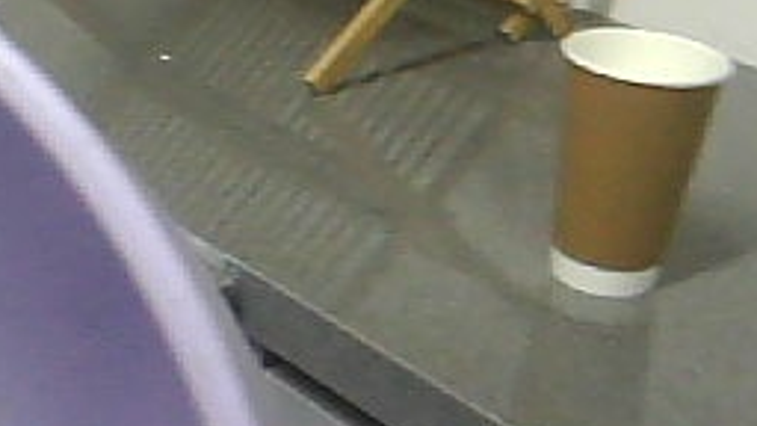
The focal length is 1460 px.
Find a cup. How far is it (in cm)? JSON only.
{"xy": [646, 84], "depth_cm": 75.0}
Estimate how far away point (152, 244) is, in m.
0.093
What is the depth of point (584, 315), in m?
0.791
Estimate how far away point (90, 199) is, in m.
0.095
